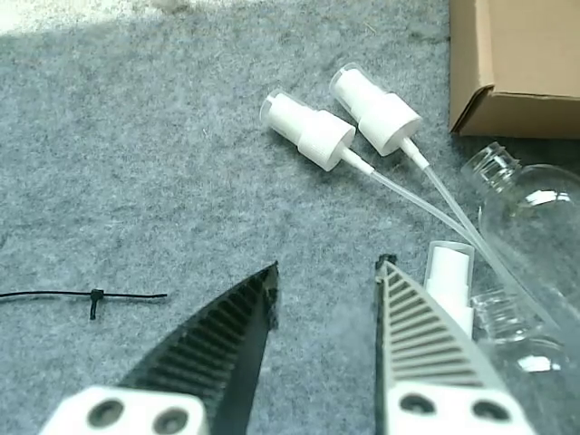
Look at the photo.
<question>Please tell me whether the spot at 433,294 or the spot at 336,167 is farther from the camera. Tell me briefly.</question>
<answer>Looks like the spot at 336,167.</answer>
